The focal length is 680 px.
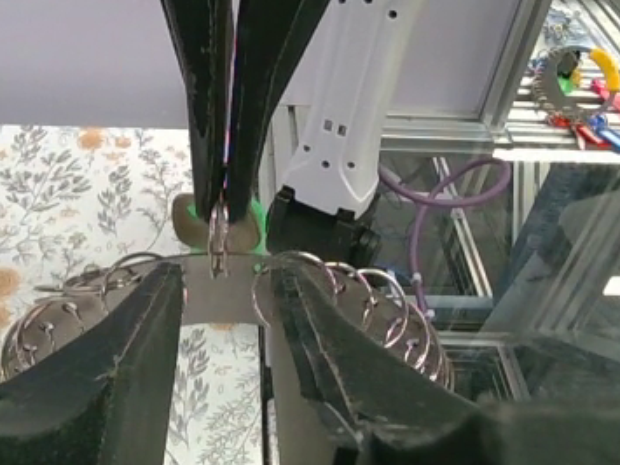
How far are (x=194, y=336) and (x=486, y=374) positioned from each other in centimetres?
25.6

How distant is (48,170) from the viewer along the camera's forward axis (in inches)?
28.55

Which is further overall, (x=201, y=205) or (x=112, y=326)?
(x=201, y=205)

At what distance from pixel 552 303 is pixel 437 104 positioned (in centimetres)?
30.6

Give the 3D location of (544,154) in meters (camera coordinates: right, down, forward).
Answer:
(0.282, -0.095, 0.850)

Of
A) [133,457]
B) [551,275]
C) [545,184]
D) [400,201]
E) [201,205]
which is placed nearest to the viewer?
[133,457]

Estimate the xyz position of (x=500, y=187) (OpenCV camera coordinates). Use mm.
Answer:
(214, -51, 792)

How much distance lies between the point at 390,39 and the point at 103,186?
1.322 ft

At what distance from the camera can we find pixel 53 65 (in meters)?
0.777

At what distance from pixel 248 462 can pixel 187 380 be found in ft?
0.285

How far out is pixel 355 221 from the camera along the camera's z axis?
506 millimetres

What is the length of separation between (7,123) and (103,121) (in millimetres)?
124

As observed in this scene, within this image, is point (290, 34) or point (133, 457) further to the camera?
point (290, 34)

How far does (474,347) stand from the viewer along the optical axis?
635 mm

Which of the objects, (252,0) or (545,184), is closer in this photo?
(252,0)

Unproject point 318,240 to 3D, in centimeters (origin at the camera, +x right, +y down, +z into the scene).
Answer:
(0.6, 0.5, 51.7)

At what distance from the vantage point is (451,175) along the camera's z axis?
2.654 feet

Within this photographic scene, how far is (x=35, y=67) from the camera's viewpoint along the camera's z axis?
776 mm

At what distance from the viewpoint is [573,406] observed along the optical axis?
1.40 inches

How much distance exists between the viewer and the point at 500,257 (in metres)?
0.721

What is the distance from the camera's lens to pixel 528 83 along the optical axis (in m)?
0.946

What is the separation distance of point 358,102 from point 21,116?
21.31 inches

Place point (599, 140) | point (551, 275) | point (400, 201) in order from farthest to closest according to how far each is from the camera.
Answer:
point (599, 140) → point (400, 201) → point (551, 275)
